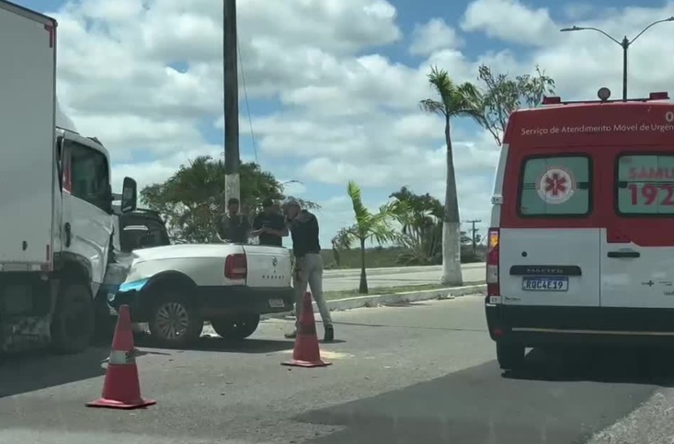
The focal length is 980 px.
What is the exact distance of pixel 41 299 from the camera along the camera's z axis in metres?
10.5

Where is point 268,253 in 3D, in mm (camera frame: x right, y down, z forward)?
(-873, 396, 12395)

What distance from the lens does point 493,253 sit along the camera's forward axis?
9537mm

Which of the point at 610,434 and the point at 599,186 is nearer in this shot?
the point at 610,434

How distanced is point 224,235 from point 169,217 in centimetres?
1413

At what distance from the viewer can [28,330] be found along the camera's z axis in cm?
1031

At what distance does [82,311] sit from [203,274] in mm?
1492

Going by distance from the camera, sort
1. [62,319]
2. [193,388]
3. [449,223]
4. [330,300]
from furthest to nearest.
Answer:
[449,223], [330,300], [62,319], [193,388]

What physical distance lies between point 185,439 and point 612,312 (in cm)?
451

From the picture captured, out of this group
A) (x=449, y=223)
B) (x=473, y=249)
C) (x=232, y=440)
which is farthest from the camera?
(x=473, y=249)

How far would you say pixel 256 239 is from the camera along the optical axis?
45.8 feet

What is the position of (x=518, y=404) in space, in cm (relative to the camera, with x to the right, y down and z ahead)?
(149, 150, 806)

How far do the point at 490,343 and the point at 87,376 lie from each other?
17.9ft

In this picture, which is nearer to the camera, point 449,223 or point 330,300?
point 330,300

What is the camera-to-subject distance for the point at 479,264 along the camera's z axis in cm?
5709

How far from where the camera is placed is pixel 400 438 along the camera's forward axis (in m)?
6.75

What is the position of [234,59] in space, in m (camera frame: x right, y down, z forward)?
(-1.74, -2.77, 16.67)

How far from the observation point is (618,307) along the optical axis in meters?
9.25

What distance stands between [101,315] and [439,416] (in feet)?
20.0

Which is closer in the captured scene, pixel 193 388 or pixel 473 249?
pixel 193 388

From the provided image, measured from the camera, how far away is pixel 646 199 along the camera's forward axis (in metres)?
9.31

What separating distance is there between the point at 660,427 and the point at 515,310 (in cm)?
248

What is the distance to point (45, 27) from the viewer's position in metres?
10.1
